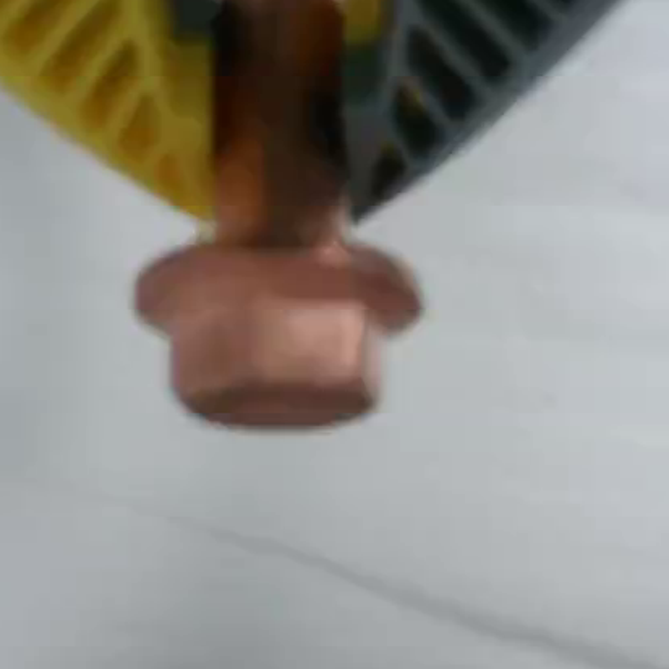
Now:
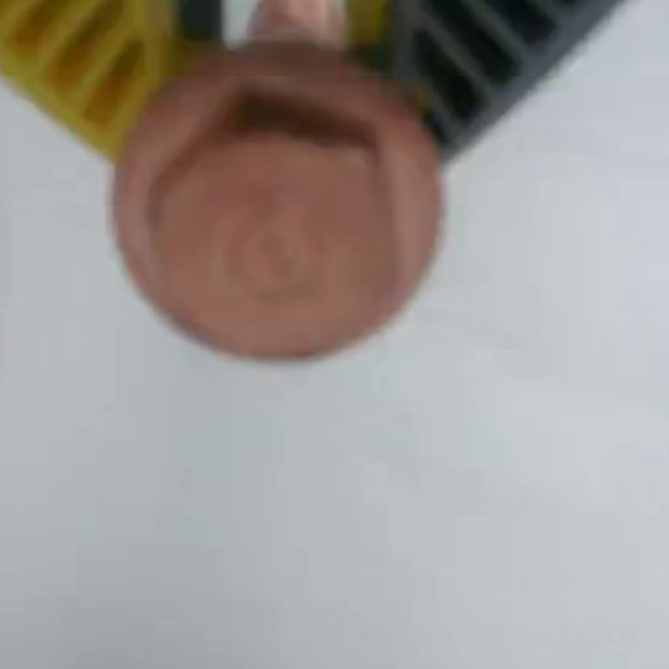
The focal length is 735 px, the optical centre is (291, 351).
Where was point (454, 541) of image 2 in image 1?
[419, 655]
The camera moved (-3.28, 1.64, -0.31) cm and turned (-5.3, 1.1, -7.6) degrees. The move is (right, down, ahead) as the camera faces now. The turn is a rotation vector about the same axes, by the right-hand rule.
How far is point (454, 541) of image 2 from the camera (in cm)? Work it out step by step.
Same point in image 1: (419, 655)
Lens distortion: small
Without the rotation = (419, 655) rotated by (5.3, -1.1, 7.6) degrees = (365, 590)
Disparity in x = 365 − 454 = -89 px
Pixels from centre = 365 − 291 = 74 px
Depth = (focal length × move right − pixels from centre × move ahead) / disparity = (735 × (-3.28) − 74 × (-0.31)) / (-89) = (-2410.8 − (-22.94)) / (-89) = -2387.86 / (-89) = 26.8 cm
